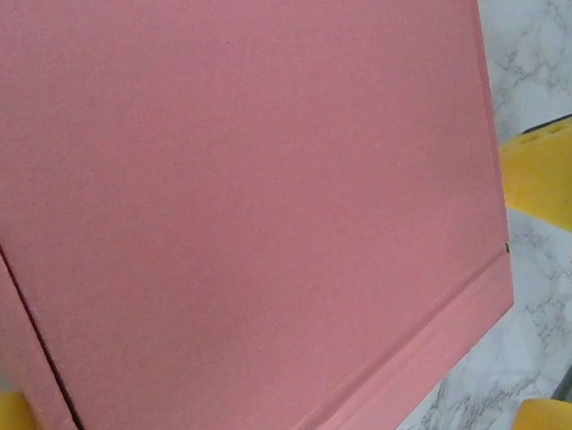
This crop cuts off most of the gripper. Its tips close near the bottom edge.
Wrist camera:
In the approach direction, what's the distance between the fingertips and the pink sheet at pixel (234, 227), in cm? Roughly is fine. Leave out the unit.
3
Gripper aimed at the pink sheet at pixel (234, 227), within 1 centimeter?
nope
